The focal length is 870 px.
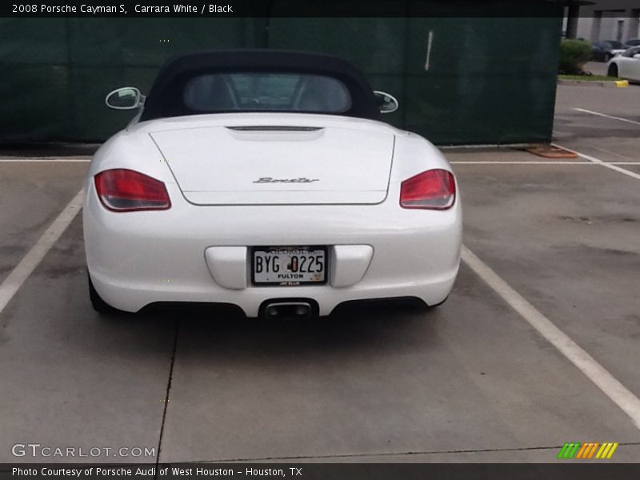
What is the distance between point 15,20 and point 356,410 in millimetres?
8113

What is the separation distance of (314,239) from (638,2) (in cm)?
6047

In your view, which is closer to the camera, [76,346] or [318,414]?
[318,414]

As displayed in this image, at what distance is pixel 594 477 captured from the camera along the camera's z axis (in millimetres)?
3098

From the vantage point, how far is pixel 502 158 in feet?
34.2

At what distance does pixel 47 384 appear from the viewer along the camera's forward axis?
3760 millimetres

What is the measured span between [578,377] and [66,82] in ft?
26.1

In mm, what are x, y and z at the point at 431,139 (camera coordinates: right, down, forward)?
(1404, -1263, 10914)

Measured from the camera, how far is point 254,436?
3324 millimetres

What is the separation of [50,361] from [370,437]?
63.3 inches

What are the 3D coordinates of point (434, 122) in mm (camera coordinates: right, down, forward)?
(1433, -1463, 10828)

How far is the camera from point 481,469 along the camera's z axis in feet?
10.2

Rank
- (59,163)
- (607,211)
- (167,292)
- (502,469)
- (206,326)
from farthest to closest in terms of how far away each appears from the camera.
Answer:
1. (59,163)
2. (607,211)
3. (206,326)
4. (167,292)
5. (502,469)

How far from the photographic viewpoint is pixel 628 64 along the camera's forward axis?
28688 millimetres

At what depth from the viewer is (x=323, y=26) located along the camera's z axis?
1041 centimetres

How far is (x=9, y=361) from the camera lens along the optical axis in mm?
4008

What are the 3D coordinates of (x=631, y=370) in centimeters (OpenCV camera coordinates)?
(146, 61, 406)

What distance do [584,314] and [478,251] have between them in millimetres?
1409

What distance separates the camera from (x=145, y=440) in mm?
3279

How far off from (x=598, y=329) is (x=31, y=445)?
2.91 metres

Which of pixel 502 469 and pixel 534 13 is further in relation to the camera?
pixel 534 13

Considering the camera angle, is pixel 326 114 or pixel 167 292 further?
pixel 326 114

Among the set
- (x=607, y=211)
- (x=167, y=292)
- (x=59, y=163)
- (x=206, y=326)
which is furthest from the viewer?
(x=59, y=163)
